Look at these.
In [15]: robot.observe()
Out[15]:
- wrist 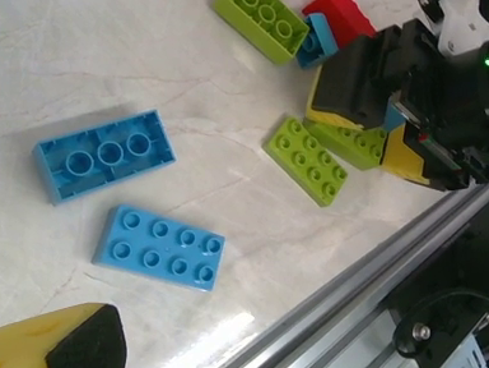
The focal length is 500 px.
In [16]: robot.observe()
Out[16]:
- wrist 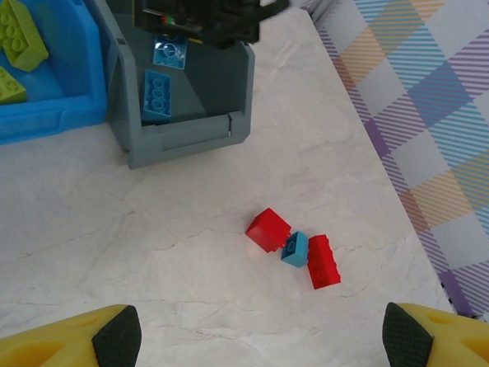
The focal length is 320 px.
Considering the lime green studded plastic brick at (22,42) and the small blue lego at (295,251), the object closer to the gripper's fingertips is the small blue lego.
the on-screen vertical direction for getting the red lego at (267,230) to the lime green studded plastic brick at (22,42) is up
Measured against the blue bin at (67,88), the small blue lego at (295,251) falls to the right in the image.
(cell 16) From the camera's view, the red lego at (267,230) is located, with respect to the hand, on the right.
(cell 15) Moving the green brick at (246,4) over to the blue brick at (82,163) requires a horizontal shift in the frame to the left.
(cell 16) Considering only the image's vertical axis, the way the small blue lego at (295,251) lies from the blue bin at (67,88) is down.
